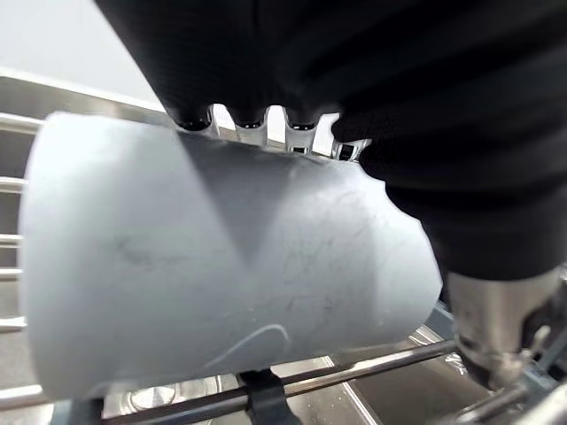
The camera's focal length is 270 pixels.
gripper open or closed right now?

It looks partly closed around the pale object, though a full grip can't be confirmed from this view.

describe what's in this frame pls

A black robotic hand with metallic fingertips is against a pale, scuffed, rounded object above a metal rack and what looks like a steel sink.

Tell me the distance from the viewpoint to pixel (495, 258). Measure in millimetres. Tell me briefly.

Roughly 64 millimeters from the viewpoint.

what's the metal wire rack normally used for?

Holding or draining dishes

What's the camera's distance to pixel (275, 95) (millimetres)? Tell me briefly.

74 millimeters.

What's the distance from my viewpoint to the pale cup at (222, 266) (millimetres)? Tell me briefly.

About 76 millimeters from the camera.

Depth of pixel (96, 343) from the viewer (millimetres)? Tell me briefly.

Depth: 68 millimeters.

